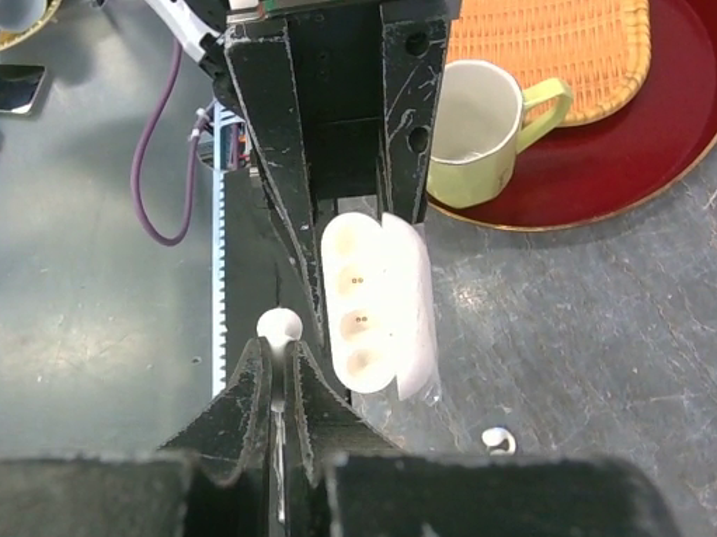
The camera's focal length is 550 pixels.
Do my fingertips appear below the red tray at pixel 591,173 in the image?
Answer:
yes
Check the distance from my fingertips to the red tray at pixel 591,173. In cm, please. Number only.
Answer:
41.2
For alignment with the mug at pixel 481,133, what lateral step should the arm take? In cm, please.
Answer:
right by 15.3
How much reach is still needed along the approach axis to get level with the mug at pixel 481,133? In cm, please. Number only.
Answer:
27.4
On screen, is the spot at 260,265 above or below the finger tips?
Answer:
above
